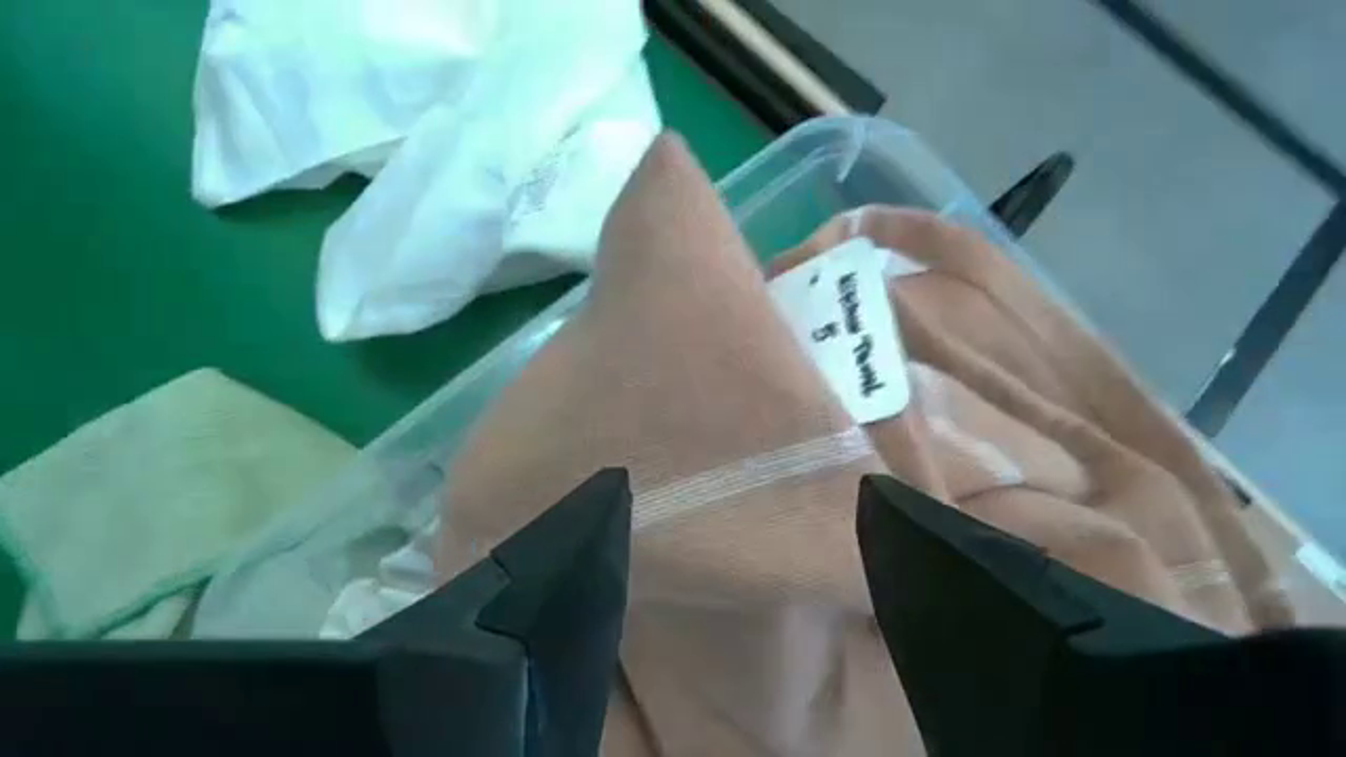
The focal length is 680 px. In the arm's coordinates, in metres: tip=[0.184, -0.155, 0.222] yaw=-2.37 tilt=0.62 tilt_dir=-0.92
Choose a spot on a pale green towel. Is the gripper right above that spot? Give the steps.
Pale green towel: at (137, 503)
Going straight down, the gripper lands at: (659, 538)
Gap right in the image ≈ -0.206 m
Gap up in the image ≈ 0.009 m
Image right, in the arm's axes = (cos(yaw), sin(yaw)) = (cos(-2.37), sin(-2.37)) = (-0.717, -0.697)
Image up, in the arm's axes = (-sin(yaw), cos(yaw)) = (0.697, -0.717)
Move = gap right · image right + gap up · image up = -0.206 · (-0.717, -0.697) + 0.009 · (0.697, -0.717) = (0.154, 0.137) m
Target = tip + move = (0.184, -0.155) + (0.154, 0.137) = (0.338, -0.018) m
Length of the move = √(0.154² + 0.137²) = 0.206 m
Lined up (within 0.02 m)? 0.206 ≥ 0.02, so no
